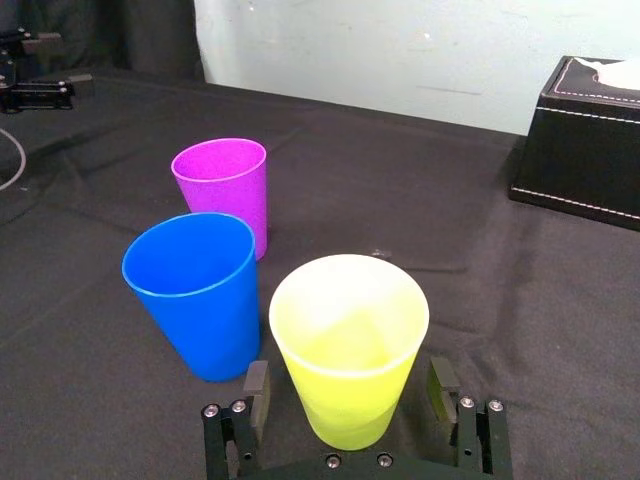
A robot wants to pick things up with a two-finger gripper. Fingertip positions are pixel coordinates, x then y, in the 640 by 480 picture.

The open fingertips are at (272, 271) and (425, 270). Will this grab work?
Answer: No

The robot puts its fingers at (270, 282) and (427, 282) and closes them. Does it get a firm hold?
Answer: No

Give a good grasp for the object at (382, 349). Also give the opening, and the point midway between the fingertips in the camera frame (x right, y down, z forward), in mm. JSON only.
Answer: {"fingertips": [[255, 349], [443, 351]], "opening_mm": 84, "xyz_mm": [11, 47, 175]}

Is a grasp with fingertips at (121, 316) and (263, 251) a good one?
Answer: Yes

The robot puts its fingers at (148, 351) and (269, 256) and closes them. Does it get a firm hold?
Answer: Yes

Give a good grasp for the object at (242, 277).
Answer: [[120, 319], [279, 265]]

